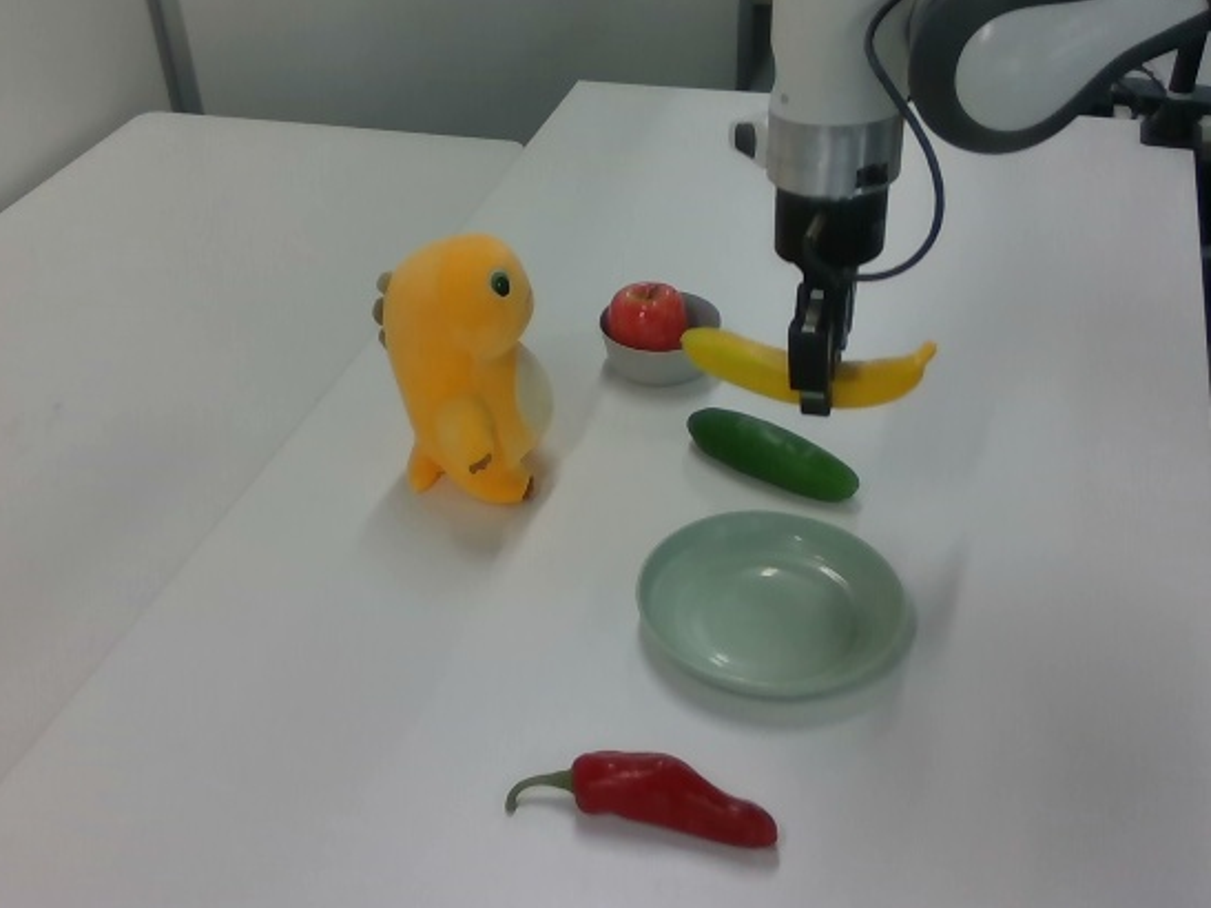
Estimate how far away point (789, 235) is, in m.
0.921
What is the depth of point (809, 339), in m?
0.920
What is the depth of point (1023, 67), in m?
0.736
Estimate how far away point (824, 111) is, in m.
0.855
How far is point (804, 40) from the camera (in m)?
0.838
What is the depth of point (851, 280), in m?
0.962
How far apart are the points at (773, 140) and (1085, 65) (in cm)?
21.0
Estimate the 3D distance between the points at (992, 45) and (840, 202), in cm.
18.7
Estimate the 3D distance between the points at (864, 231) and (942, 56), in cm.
16.8
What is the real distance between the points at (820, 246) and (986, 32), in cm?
20.2
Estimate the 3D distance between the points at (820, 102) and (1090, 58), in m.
0.168
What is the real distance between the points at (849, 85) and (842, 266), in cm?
12.6
